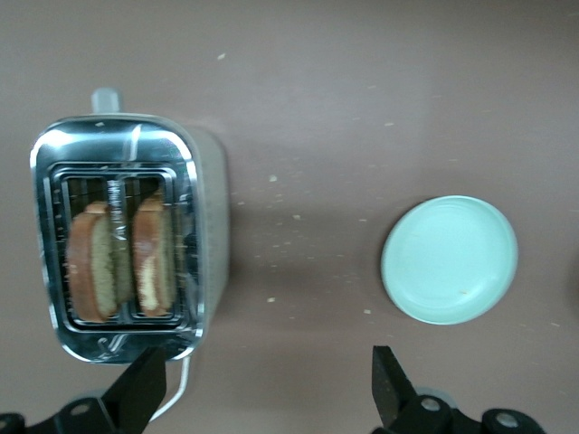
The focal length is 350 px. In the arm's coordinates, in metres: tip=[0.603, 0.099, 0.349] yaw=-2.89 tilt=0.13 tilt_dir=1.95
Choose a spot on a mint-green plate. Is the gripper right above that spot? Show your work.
Mint-green plate: pixel (449, 255)
Going straight down, the gripper lands at: (281, 210)
Offset right in the picture ≈ 0.253 m
Offset up in the picture ≈ -0.075 m
Picture right, in the arm's axes = (cos(yaw), sin(yaw)) = (cos(-2.89), sin(-2.89)) = (-0.969, -0.249)
Picture up, in the arm's axes = (-sin(yaw), cos(yaw)) = (0.249, -0.969)
Move = offset right × picture right + offset up × picture up = 0.253 × (-0.969, -0.249) + (-0.075) × (0.249, -0.969) = (-0.264, 0.010) m
New position = tip + move = (0.603, 0.099) + (-0.264, 0.010) = (0.339, 0.109) m
Length of the move = √((-0.264)² + 0.010²) = 0.264 m
Lined up (within 0.02 m)? 0.264 ≥ 0.02, so no
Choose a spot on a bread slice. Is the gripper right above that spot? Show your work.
Bread slice: pixel (89, 249)
Going straight down, the gripper lands at: (281, 210)
Offset right in the picture ≈ -0.156 m
Offset up in the picture ≈ 0.014 m (as if seen from straight overhead; perspective puts the point's pixel below the landing spot)
Picture right, in the arm's axes = (cos(yaw), sin(yaw)) = (cos(-2.89), sin(-2.89)) = (-0.969, -0.249)
Picture up, in the arm's axes = (-sin(yaw), cos(yaw)) = (0.249, -0.969)
Move = offset right × picture right + offset up × picture up = -0.156 × (-0.969, -0.249) + 0.014 × (0.249, -0.969) = (0.155, 0.025) m
New position = tip + move = (0.603, 0.099) + (0.155, 0.025) = (0.758, 0.124) m
Length of the move = √(0.155² + 0.025²) = 0.157 m
Lined up (within 0.02 m)? 0.157 ≥ 0.02, so no
